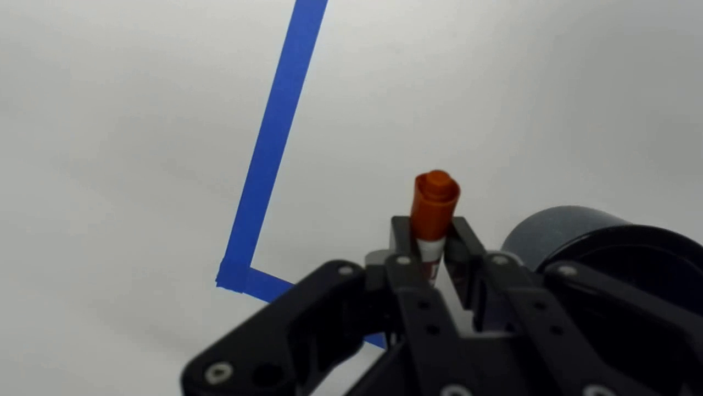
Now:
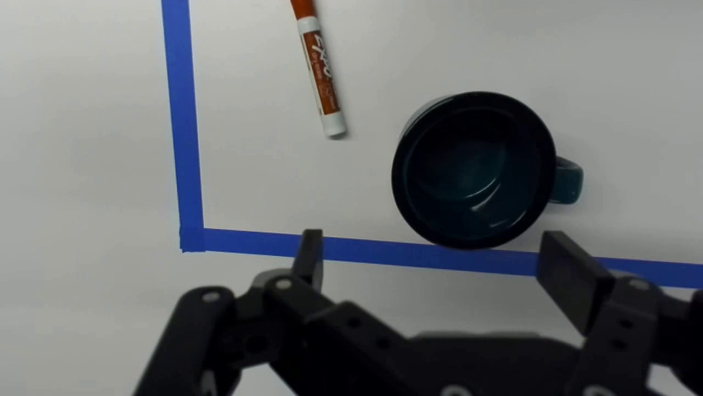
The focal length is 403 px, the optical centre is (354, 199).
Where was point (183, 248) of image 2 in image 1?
[218, 282]
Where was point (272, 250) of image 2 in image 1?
hidden
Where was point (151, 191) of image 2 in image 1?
[207, 208]
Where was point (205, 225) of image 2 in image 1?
[252, 265]
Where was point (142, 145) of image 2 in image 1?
[215, 156]
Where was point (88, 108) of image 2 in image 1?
[171, 99]
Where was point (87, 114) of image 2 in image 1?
[168, 105]
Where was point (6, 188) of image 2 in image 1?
[49, 156]
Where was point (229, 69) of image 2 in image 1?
[344, 104]
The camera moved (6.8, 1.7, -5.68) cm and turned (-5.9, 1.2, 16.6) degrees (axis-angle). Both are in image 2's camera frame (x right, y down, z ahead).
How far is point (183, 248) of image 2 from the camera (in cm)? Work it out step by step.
Same point in image 1: (218, 282)
Lens distortion: small
Corrected for the turn = (218, 282) rotated by (5.9, -1.2, -16.6) degrees = (235, 276)
Disparity in x = 235 - 183 = 52 px
Pixels from centre = 235 - 354 = -119 px
Depth = (focal length * move right - pixels from centre * move ahead) / disparity = (403 * 6.8 - (-119) * (-5.68)) / 52 = (2740.4 - 675.92) / 52 = 2064.48 / 52 = 39.7 cm
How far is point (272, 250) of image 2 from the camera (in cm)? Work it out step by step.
Same point in image 1: hidden, so can't triangulate
Depth by eye ~ 39.1 cm
